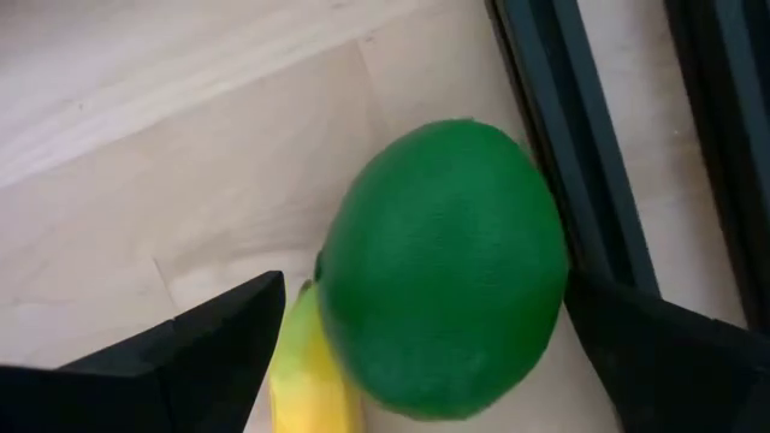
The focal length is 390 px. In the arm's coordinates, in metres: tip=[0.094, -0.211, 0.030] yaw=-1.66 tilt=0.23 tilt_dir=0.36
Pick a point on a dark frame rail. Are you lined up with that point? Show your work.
Dark frame rail: pixel (578, 143)
Where the gripper would land: (424, 284)
Error right in the image: about 0.047 m
Error up in the image: about 0.040 m
Image right, in the arm's axes = (cos(yaw), sin(yaw)) = (cos(-1.66), sin(-1.66)) = (-0.089, -0.996)
Image up, in the arm's axes = (-sin(yaw), cos(yaw)) = (0.996, -0.089)
Move = error right * image right + error up * image up = 0.047 * (-0.089, -0.996) + 0.040 * (0.996, -0.089) = (0.036, -0.050) m
Target = tip + move = (0.094, -0.211) + (0.036, -0.050) = (0.130, -0.261) m
Distance to move = sqrt(0.036^2 + (-0.050)^2) = 0.062 m
Lined up (within 0.02 m)? 0.062 >= 0.02, so no
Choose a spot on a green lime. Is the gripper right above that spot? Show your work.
Green lime: pixel (444, 267)
Where the gripper would land: (424, 284)
Error right in the image: about 0.004 m
Error up in the image: about 0.010 m
Image right, in the arm's axes = (cos(yaw), sin(yaw)) = (cos(-1.66), sin(-1.66)) = (-0.089, -0.996)
Image up, in the arm's axes = (-sin(yaw), cos(yaw)) = (0.996, -0.089)
Move = error right * image right + error up * image up = 0.004 * (-0.089, -0.996) + 0.010 * (0.996, -0.089) = (0.010, -0.005) m
Target = tip + move = (0.094, -0.211) + (0.010, -0.005) = (0.104, -0.216) m
Distance to move = sqrt(0.010^2 + (-0.005)^2) = 0.011 m
Lined up (within 0.02 m)? 0.011 < 0.02, so yes
